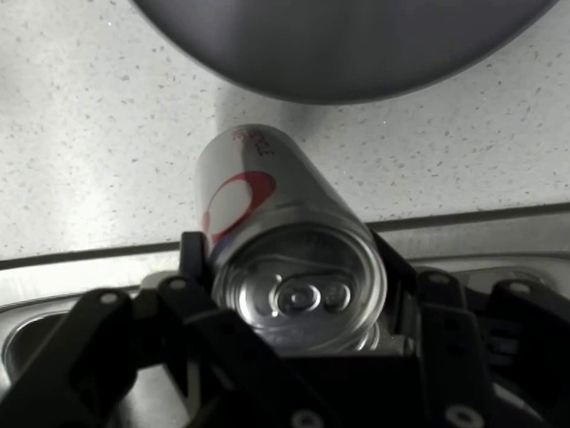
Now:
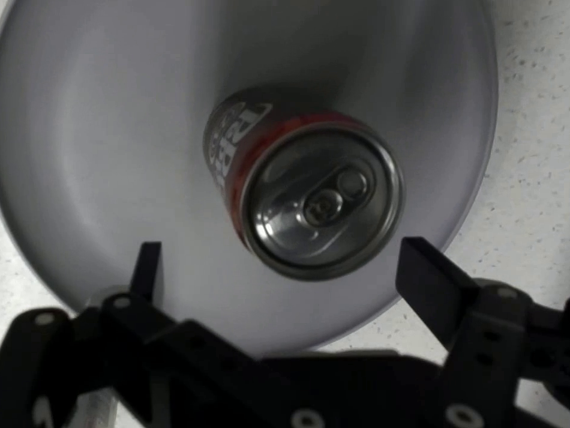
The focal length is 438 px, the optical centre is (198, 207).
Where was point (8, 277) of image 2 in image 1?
[93, 22]
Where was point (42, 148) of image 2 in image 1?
out of view
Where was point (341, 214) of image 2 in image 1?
moved
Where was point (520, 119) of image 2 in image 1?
out of view
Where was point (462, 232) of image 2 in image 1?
out of view
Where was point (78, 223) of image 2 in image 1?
out of view
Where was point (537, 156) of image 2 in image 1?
out of view
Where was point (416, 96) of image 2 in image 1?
out of view
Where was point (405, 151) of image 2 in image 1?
out of view
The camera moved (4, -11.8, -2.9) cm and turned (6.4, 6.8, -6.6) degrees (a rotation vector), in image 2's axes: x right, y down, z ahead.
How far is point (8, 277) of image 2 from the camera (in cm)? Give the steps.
Match in image 1: (93, 22)
Lens distortion: small
Without the rotation = (93, 22) rotated by (-6.4, -6.8, 6.6) degrees = (61, 59)
Parallax in y = 59 - 277 = -218 px
Pixels from centre = 59 - 207 = -148 px
Depth = (focal length * move down - pixels from centre * move ahead) / parallax = (438 * (-11.8) - (-148) * (-2.9)) / (-218) = (-5168.4 - 429.2) / (-218) = -5597.6 / (-218) = 25.7 cm
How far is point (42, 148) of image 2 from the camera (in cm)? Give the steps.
Match in image 1: out of view, so can't triangulate
Depth by eye ~ 22.8 cm
